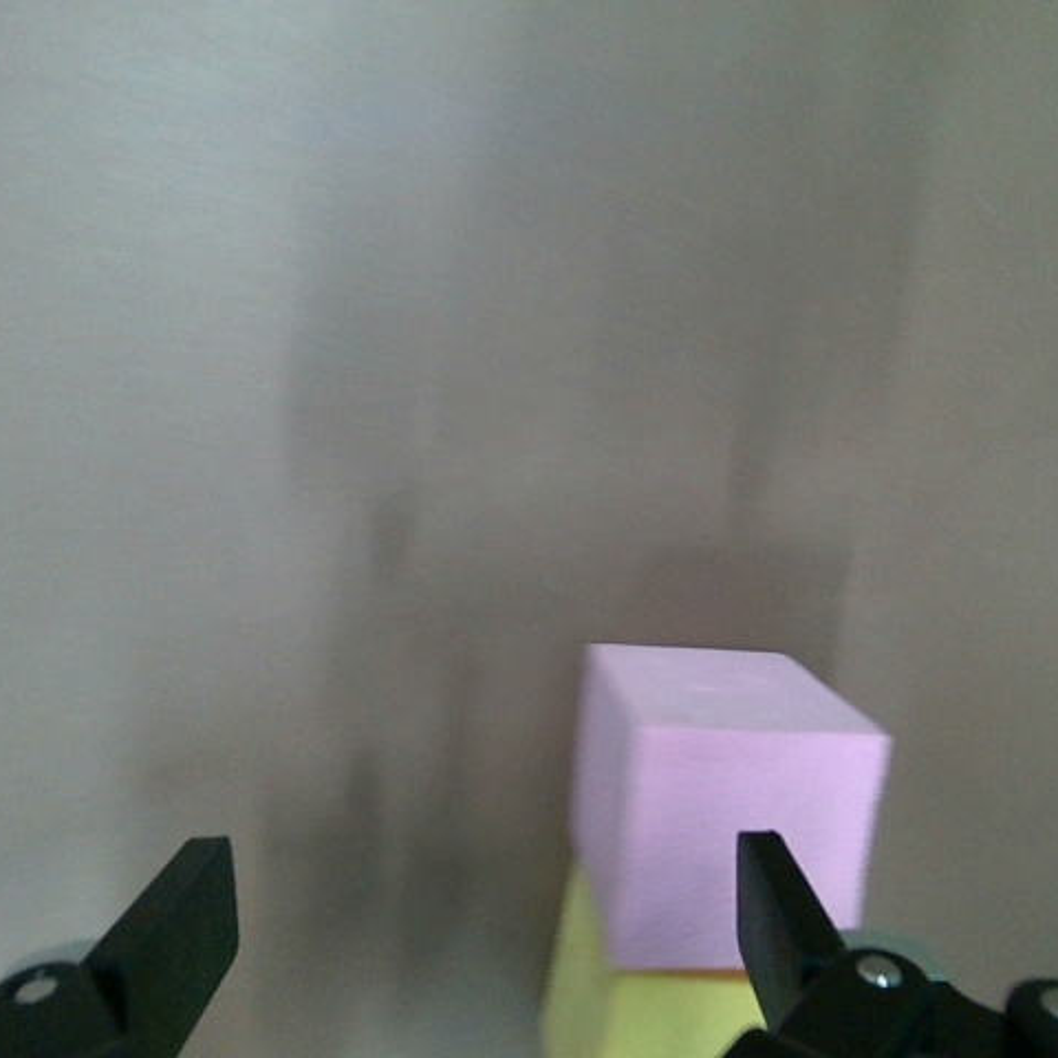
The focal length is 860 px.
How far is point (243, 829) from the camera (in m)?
0.24
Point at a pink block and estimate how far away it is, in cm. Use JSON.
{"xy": [706, 748], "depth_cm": 18.8}
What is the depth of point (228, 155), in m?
0.21
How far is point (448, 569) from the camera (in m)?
0.24
